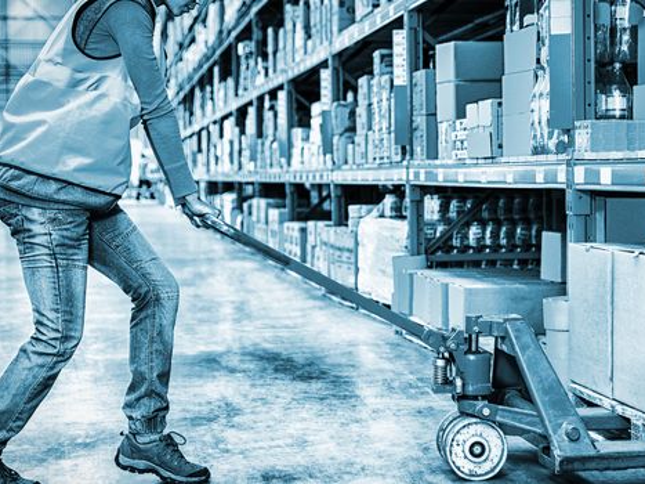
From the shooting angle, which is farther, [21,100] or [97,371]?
[97,371]

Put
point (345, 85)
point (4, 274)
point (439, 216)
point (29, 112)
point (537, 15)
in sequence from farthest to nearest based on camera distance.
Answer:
point (345, 85) → point (4, 274) → point (439, 216) → point (537, 15) → point (29, 112)

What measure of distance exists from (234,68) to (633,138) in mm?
11033

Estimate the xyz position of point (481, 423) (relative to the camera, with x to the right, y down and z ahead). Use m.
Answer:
(0.48, 0.55, 3.23)

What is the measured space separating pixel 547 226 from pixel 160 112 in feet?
13.3

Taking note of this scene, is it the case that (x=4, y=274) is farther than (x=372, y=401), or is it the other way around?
(x=4, y=274)

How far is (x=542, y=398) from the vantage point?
301 centimetres

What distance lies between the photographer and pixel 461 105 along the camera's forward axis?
5.50m

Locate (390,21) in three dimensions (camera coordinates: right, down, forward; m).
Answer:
(0.42, -1.35, 6.61)

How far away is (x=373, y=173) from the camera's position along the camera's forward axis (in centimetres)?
716

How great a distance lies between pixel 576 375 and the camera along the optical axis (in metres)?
3.63

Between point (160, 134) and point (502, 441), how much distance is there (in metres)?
1.36

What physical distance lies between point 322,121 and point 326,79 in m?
0.34

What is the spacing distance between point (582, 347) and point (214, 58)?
12.8m

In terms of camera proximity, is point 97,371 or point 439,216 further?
point 439,216

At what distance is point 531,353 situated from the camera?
10.2 feet

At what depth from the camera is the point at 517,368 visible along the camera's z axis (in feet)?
10.8

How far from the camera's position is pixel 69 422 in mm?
4150

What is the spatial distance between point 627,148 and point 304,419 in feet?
5.17

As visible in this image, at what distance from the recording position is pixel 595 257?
3424 mm

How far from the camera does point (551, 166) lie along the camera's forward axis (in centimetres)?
419

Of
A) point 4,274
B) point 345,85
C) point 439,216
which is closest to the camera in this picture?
point 439,216

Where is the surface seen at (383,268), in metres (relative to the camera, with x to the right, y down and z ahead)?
(0.38, 0.17, 6.72)
